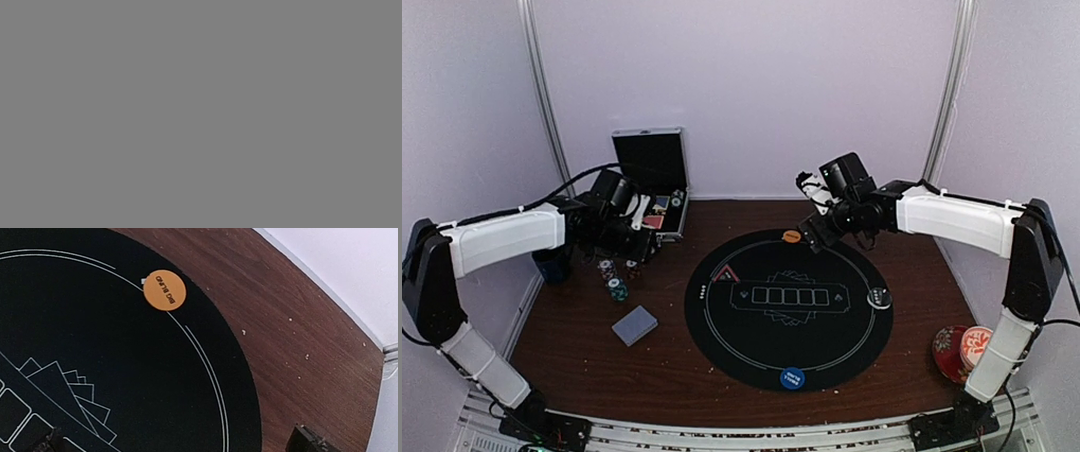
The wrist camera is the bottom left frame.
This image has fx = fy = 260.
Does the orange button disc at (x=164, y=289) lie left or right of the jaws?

left

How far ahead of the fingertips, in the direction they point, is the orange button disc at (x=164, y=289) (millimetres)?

214

